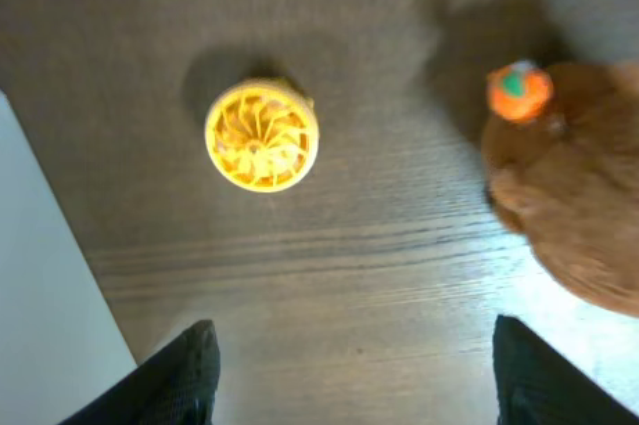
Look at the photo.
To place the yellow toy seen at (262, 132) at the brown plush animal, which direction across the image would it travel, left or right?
right
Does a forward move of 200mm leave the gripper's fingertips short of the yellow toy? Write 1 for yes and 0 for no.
0
